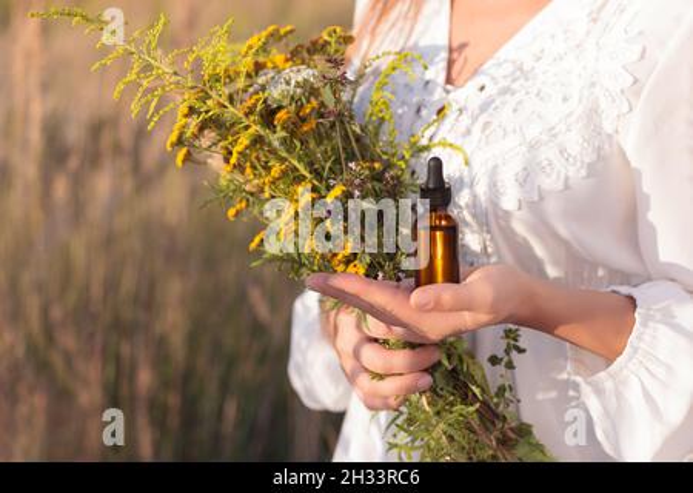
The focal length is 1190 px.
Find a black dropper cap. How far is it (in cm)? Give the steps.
Position in the image: (436, 185)
Edges: (431, 157), (438, 207)
Apparent span = sqrt((438 - 431)^2 + (207 - 157)^2) = 50 px
Physical span: about 4.0 cm
Depth = focal length * physical span / apparent span = 1190 * 4.0 / 50 = 95.2 cm
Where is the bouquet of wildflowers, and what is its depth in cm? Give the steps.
Position in the image: (313, 188)
Edges: (160, 17), (525, 456)
Apparent span = sqrt((525 - 160)^2 + (456 - 17)^2) = 571 px
Physical span: about 48.6 cm
Depth = focal length * physical span / apparent span = 1190 * 48.6 / 571 = 101.3 cm
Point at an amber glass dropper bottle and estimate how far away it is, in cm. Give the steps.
Position in the image: (436, 231)
Edges: (436, 157), (438, 282)
Apparent span = sqrt((438 - 436)^2 + (282 - 157)^2) = 125 px
Physical span: about 9.9 cm
Depth = focal length * physical span / apparent span = 1190 * 9.9 / 125 = 94.2 cm
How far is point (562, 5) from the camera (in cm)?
110.8
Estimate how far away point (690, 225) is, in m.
1.023
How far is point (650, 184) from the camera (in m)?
1.021
